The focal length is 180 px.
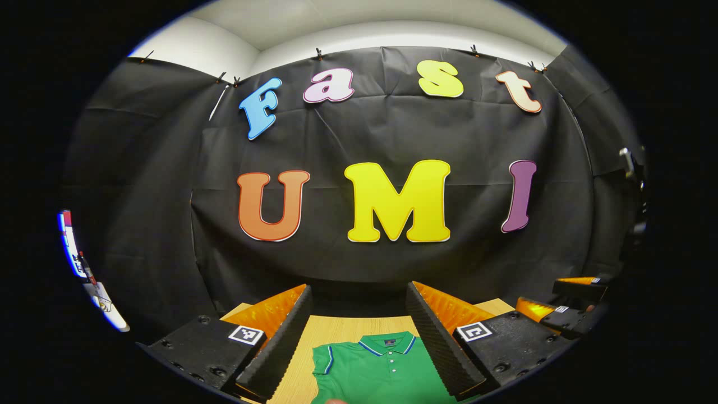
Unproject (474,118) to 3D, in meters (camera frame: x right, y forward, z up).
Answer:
(0.404, 0.463, 0.341)

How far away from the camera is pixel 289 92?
552 millimetres

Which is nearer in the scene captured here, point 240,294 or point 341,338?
point 341,338

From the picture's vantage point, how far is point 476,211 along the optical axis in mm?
489

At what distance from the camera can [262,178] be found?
1.831 ft

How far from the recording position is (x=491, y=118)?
44.5 centimetres

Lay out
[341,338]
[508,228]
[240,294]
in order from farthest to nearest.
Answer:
[240,294] → [508,228] → [341,338]

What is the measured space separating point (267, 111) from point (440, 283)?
979 mm

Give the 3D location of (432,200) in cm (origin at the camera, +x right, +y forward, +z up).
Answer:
(22.5, 51.6, 1.4)

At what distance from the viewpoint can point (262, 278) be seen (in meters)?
0.553

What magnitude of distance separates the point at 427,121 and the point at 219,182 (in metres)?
0.796

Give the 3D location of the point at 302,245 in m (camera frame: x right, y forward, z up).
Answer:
(-0.180, 0.541, -0.148)

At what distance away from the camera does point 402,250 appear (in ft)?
1.735

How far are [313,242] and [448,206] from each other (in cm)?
44.0

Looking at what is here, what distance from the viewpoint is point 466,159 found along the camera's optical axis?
48.7 centimetres

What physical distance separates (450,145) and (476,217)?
28.0 centimetres

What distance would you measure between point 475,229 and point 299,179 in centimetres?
60.9

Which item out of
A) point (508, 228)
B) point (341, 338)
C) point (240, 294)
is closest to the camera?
point (341, 338)

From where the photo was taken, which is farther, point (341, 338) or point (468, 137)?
point (468, 137)

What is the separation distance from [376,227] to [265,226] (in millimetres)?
367

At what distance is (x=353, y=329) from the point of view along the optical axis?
446mm

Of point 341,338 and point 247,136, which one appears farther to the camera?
point 247,136

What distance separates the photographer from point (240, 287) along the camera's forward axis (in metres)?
0.553
